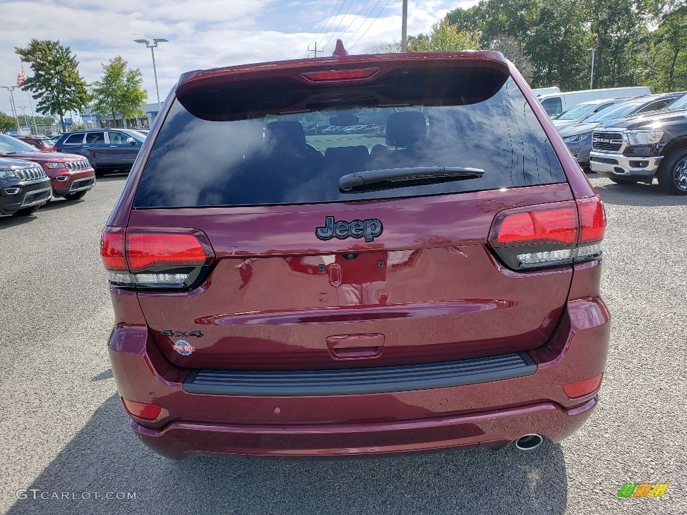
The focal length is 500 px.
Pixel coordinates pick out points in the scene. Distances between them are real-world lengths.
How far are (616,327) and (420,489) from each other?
8.13 ft

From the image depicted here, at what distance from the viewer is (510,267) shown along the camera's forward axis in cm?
179

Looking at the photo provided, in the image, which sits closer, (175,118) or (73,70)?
(175,118)

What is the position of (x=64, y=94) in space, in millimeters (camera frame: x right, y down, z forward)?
(-23729, -13873, 42406)

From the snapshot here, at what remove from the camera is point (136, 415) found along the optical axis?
1973 millimetres

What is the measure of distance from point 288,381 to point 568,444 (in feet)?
5.41

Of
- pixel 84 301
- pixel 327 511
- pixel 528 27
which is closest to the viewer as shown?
pixel 327 511

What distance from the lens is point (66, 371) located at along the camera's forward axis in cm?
369

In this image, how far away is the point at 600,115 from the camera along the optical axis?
13.3 meters

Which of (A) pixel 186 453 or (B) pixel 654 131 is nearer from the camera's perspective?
(A) pixel 186 453

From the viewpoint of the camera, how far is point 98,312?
4832mm

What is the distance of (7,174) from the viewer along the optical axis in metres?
9.42

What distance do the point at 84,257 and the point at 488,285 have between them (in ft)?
22.1

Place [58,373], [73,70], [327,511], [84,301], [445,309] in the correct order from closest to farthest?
[445,309] → [327,511] → [58,373] → [84,301] → [73,70]

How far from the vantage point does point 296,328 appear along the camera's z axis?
182 cm

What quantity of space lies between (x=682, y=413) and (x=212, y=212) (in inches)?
109

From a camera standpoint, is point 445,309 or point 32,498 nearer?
point 445,309

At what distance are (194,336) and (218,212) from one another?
1.56 feet

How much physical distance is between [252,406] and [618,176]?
9.76 m

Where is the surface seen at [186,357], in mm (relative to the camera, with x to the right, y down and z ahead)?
(-601, 383, 1908)

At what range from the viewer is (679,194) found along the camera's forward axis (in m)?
9.02

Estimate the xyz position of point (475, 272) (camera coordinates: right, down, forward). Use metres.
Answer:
(0.47, 0.05, 1.78)

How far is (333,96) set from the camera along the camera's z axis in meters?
2.05
